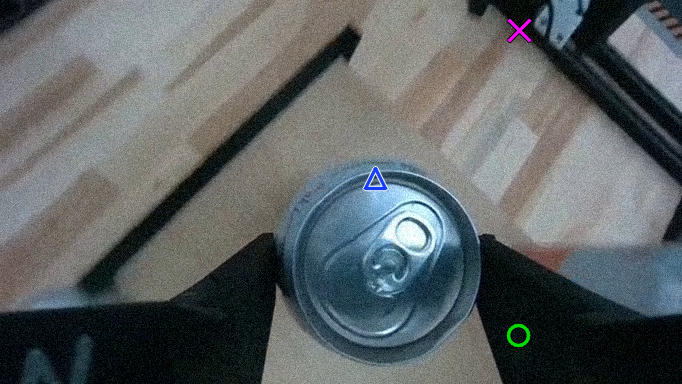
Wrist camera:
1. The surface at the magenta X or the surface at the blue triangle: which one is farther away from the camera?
The surface at the magenta X
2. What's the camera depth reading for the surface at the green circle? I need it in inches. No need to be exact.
3 inches
